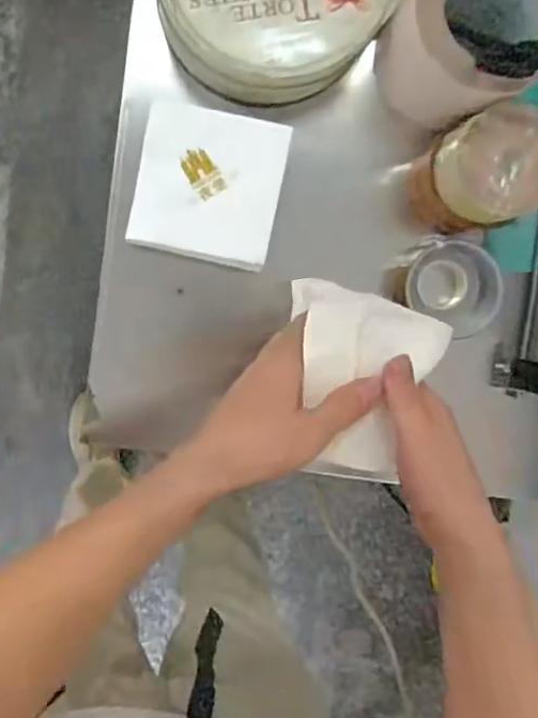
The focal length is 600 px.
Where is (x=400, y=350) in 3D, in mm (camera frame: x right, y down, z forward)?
(89, -7, 427)

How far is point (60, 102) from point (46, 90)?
3.9 cm

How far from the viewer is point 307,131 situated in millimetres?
605

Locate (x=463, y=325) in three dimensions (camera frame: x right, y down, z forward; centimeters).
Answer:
(17.3, -3.1, 56.3)

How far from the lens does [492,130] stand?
457 millimetres

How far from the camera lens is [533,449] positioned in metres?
0.658

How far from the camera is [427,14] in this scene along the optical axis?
43.4 centimetres

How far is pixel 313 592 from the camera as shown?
1.373 metres

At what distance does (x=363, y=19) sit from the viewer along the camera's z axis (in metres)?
0.471

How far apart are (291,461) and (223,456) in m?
0.043

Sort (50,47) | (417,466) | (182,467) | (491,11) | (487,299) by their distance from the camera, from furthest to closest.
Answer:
(50,47)
(487,299)
(491,11)
(417,466)
(182,467)

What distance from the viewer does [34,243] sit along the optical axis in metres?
1.237

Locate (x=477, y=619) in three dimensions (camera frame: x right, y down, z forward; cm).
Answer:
(12.6, 15.9, 39.7)

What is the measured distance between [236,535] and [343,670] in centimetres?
52.2

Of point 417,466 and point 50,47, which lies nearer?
point 417,466

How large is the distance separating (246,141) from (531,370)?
319mm

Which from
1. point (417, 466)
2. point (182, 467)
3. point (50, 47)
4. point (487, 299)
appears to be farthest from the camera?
point (50, 47)

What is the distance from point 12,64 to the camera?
3.898 ft

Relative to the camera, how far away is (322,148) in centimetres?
61.3

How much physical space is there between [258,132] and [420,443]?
27.0 cm

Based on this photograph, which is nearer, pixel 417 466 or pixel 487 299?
pixel 417 466

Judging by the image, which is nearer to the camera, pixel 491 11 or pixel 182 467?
pixel 182 467

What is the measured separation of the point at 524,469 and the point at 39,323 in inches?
38.85
